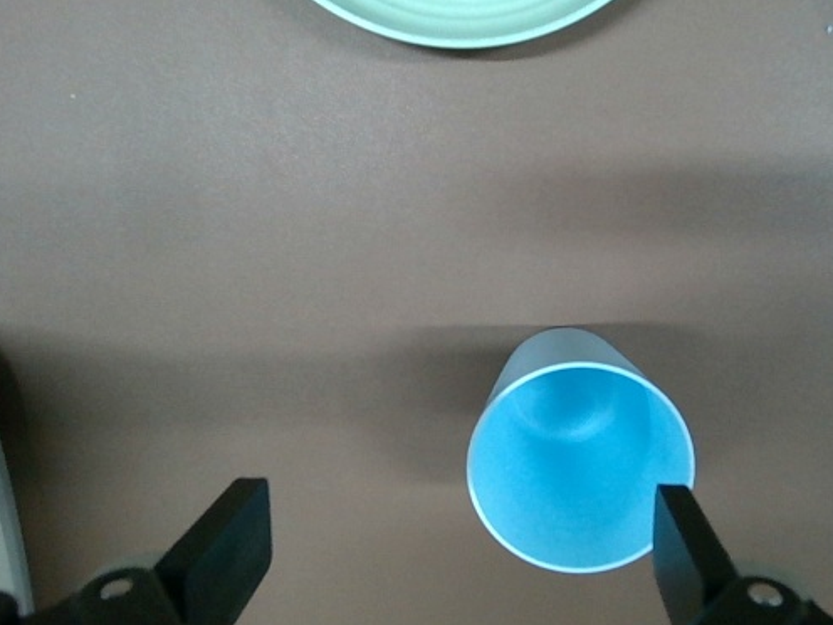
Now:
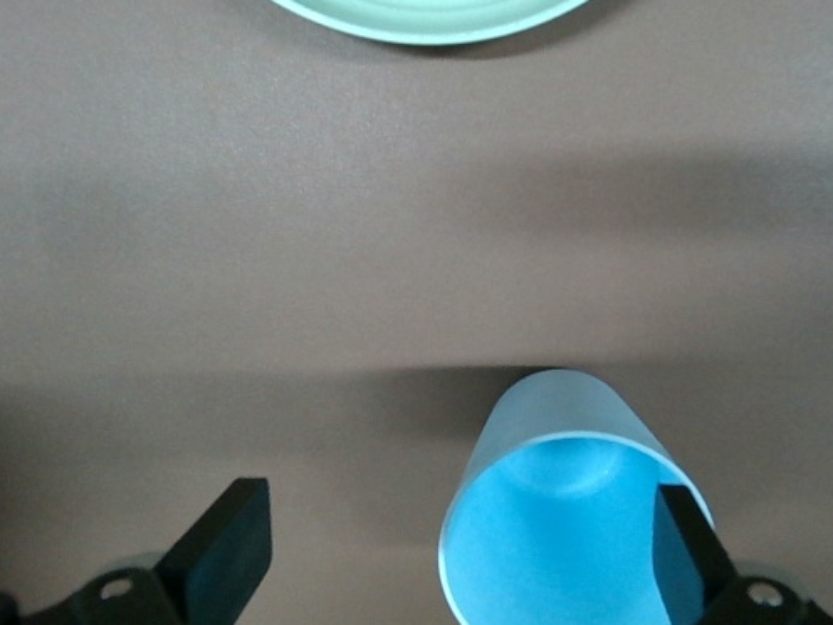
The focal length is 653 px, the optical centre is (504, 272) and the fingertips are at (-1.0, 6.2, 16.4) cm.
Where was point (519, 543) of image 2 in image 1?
[530, 473]
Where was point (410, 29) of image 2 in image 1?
[441, 34]
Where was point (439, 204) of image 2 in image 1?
[462, 184]
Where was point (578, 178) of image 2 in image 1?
[582, 164]
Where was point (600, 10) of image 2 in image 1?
[602, 20]
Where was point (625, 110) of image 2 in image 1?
[623, 105]
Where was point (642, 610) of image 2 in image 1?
[634, 522]
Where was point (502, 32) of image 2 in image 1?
[520, 38]
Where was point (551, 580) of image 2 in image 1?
[558, 501]
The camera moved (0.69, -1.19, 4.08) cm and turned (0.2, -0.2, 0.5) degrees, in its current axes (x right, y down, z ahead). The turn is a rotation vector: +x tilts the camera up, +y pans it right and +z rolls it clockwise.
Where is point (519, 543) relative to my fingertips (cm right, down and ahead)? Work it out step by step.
In image 1: (530, 473)
Lens distortion: small
With the camera's turn undone = (530, 473) rotated by (-0.2, 0.2, -0.5) degrees = (534, 475)
Parallax in y = 475 - 543 = -68 px
Pixels from centre = 475 - 272 = 203 px
Depth = (focal length * move down - pixels from centre * move ahead) / parallax = (653 * (-1.19) - 203 * 4.08) / (-68) = (-777.07 - 828.24) / (-68) = -1605.31 / (-68) = 23.6 cm
Right of the camera = (x - centre x) * depth / focal length = (519 - 504) * 23.6 / 653 = 0.5 cm
Down from the camera = (y - centre y) * depth / focal length = (543 - 272) * 23.6 / 653 = 9.8 cm
Offset = (right, down, depth) - fingertips = (0.5, 9.8, 23.6) - (-1.0, 6.2, 16.4) = (1.5, 3.6, 7.2) cm
If I closed now, would that point be between the fingertips? no
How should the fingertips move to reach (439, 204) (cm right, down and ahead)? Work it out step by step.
In image 1: (462, 184)
Lens distortion: small
With the camera's turn undone = (462, 184) rotated by (-0.2, 0.2, -0.5) degrees = (464, 187)
Parallax in x = 464 - 439 = 25 px
Pixels from centre = 464 - 504 = -40 px
Depth = (focal length * move right - pixels from centre * move ahead) / parallax = (653 * 0.69 - (-40) * 4.08) / 25 = (450.57 - (-163.2)) / 25 = 613.77 / 25 = 24.6 cm
Right of the camera = (x - centre x) * depth / focal length = (439 - 504) * 24.6 / 653 = -2.4 cm
Down from the camera = (y - centre y) * depth / focal length = (204 - 272) * 24.6 / 653 = -2.6 cm
Offset = (right, down, depth) - fingertips = (-2.4, -2.6, 24.6) - (-1.0, 6.2, 16.4) = (-1.4, -8.8, 8.2) cm
If I closed now, would that point be between the fingertips? no
